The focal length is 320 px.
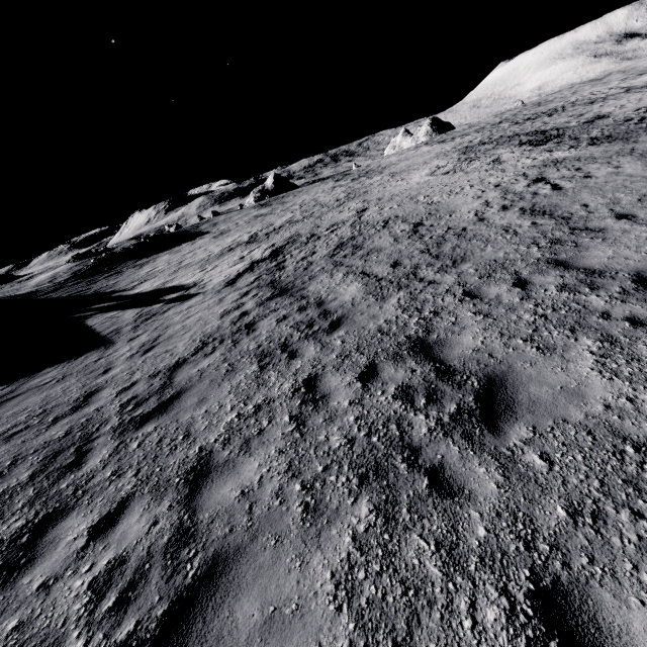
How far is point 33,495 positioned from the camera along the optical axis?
16.1ft

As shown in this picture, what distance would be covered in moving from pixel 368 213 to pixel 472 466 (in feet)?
60.2

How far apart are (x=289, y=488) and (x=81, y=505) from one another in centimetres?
309

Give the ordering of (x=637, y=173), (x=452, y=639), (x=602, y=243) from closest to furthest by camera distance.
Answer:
(x=452, y=639) < (x=602, y=243) < (x=637, y=173)

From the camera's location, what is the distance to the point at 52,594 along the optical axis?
342cm

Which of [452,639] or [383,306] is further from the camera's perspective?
[383,306]

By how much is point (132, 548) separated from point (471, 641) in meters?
3.50

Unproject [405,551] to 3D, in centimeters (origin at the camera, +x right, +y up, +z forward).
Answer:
(74, -206, 292)

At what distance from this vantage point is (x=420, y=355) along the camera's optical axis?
224 inches

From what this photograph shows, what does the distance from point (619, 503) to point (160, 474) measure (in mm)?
5296

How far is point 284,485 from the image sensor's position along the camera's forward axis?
390 cm

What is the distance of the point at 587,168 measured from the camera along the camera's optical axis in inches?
521

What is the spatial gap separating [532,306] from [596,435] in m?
3.11

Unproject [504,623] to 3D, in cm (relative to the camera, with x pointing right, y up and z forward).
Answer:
(131, -216, 233)

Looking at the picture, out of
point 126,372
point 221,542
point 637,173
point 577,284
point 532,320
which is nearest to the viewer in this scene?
point 221,542

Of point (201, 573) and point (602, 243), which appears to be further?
point (602, 243)

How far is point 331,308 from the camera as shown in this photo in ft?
28.8

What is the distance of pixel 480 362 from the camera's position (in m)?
5.09

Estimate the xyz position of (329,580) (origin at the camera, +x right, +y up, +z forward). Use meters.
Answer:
(0.05, -2.28, 2.86)

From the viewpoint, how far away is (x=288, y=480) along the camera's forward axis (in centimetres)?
395

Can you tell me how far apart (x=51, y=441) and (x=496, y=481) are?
7.67m

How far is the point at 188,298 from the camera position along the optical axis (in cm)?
1444

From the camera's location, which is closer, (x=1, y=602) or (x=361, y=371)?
(x=1, y=602)
